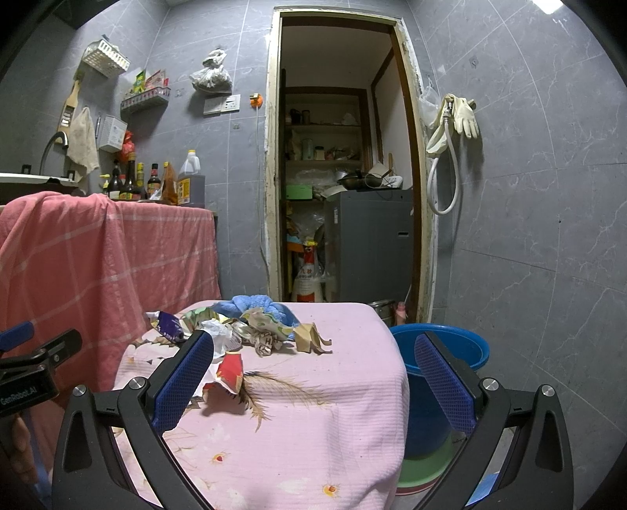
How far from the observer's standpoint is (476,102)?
643 mm

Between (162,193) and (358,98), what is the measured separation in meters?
2.145

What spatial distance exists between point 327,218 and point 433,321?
3.386 ft

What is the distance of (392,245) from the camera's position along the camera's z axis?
1.402m

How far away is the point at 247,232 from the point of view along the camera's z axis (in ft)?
3.177

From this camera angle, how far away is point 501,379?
598 mm

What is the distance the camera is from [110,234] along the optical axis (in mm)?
308

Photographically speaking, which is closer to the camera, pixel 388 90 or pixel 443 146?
pixel 443 146

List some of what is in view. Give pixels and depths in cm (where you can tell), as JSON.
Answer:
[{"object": "blue cloth", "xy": [254, 304]}, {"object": "red-and-white wrapper", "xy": [229, 372], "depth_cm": 24.8}, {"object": "blue bucket", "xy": [470, 345], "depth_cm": 46.5}, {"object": "folded brown carton scrap", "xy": [309, 337], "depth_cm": 35.1}]

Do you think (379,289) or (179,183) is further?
(379,289)

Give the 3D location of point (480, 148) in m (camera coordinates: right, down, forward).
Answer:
(0.675, -0.451, 0.707)

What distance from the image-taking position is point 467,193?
2.807 feet

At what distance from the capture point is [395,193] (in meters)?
1.362

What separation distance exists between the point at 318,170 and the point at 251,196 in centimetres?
139.2

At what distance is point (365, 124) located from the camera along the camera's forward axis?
2051 millimetres

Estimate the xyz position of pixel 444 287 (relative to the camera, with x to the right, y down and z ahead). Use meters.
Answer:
(0.651, 0.128, 1.043)

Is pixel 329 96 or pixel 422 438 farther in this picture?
pixel 329 96

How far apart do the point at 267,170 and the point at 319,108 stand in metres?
1.672
